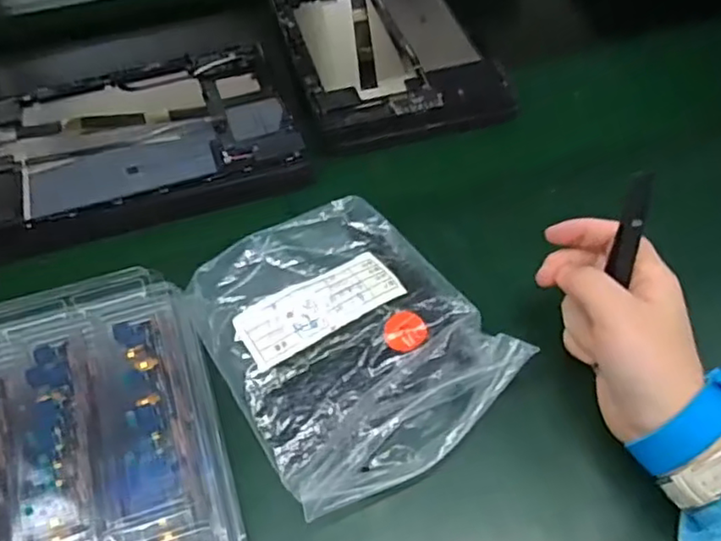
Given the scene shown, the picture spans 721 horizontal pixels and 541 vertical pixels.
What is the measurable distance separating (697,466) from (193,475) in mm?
232

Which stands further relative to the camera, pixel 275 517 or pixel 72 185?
pixel 72 185

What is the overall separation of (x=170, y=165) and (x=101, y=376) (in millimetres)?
167

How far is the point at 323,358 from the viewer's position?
353 mm

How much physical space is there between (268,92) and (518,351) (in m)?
0.282

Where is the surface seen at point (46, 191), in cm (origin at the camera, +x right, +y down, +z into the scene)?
(-21.2, -5.3, 43.0)

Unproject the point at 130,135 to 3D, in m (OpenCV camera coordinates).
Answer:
(-0.165, -0.097, 0.460)

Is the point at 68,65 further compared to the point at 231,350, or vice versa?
the point at 68,65

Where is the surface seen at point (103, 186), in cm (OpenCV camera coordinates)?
(-17.3, -5.6, 42.9)

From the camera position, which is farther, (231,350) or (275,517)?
(231,350)

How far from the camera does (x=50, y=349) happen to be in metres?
0.338

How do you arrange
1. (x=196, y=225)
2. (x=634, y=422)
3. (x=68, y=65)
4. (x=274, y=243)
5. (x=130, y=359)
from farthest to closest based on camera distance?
(x=68, y=65) → (x=196, y=225) → (x=274, y=243) → (x=130, y=359) → (x=634, y=422)

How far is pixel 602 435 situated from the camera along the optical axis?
326 mm

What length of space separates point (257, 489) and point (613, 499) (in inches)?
7.08

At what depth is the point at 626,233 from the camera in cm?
30.7

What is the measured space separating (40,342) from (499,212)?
293mm

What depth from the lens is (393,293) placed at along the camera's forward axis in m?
0.373

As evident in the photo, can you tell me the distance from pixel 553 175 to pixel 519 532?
9.64 inches

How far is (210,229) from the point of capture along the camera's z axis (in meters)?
0.430

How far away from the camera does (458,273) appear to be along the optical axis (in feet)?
1.330

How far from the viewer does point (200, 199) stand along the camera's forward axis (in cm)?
43.1

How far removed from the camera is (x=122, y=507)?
0.948ft

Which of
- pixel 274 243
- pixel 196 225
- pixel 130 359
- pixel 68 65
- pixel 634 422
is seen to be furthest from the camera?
pixel 68 65
